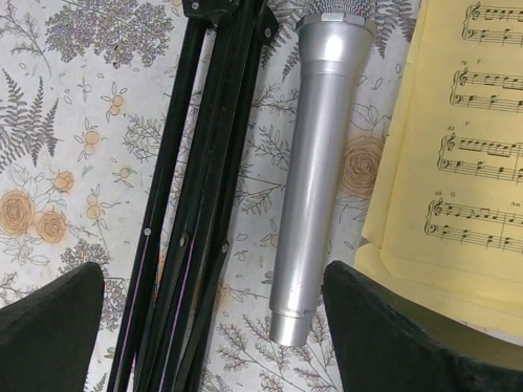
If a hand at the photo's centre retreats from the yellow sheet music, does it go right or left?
left

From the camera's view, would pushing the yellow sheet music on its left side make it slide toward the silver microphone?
no

